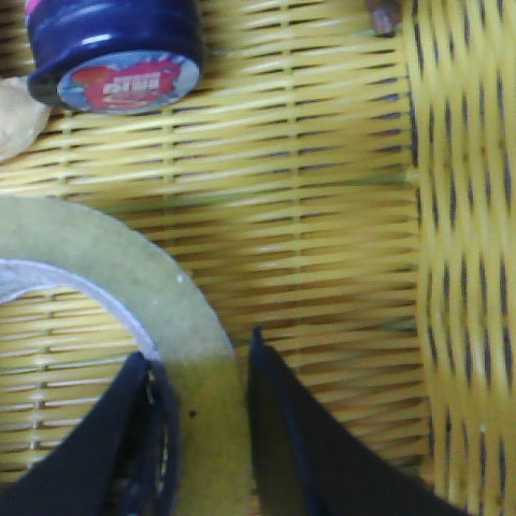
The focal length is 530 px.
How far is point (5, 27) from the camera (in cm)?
17.3
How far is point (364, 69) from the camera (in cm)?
17.2
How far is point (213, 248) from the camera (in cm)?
16.7
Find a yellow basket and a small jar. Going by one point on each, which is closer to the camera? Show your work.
Yellow basket: pixel (386, 269), depth ~ 16.0 cm
Small jar: pixel (109, 56), depth ~ 13.5 cm
Compare the depths: 13.5 < 16.0
Closer to the camera: small jar
